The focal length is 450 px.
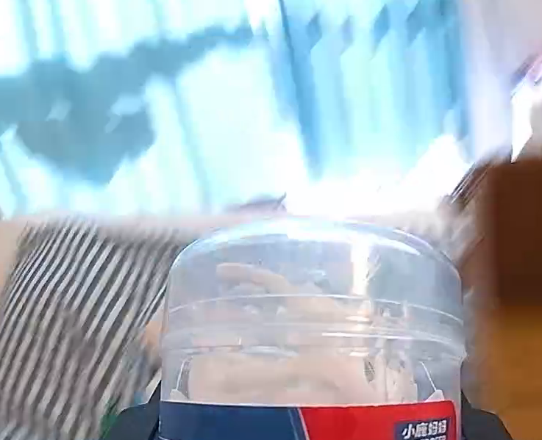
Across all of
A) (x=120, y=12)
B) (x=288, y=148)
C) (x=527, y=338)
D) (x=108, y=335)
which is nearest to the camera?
(x=527, y=338)

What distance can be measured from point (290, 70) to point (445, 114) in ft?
2.684

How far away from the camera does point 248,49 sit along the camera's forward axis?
210.0cm

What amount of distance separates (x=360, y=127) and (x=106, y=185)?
144.9 cm

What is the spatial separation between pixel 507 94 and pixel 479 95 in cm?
13.4

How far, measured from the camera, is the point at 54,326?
1.739 feet

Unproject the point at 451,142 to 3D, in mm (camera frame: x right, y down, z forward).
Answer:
(865, -385, 2067)

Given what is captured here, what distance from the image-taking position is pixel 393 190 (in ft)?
6.915

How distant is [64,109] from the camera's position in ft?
3.784

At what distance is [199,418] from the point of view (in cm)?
7.4

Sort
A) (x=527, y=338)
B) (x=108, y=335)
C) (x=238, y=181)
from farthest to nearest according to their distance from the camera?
(x=238, y=181)
(x=108, y=335)
(x=527, y=338)

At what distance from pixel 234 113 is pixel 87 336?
1.657m

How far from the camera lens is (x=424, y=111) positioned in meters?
2.106

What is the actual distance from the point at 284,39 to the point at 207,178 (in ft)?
3.108

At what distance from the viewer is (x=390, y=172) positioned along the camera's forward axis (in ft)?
7.636

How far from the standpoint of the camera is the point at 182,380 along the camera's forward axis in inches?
3.18

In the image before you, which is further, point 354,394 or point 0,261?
point 0,261

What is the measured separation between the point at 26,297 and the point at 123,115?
84.4 cm

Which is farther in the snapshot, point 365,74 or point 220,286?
point 365,74

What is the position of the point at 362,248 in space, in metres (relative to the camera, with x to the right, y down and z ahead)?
(0.017, 0.005, 0.082)

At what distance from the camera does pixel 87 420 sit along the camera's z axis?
1.432ft

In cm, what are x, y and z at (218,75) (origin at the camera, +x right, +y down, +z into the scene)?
(-23.4, -62.5, 189.3)
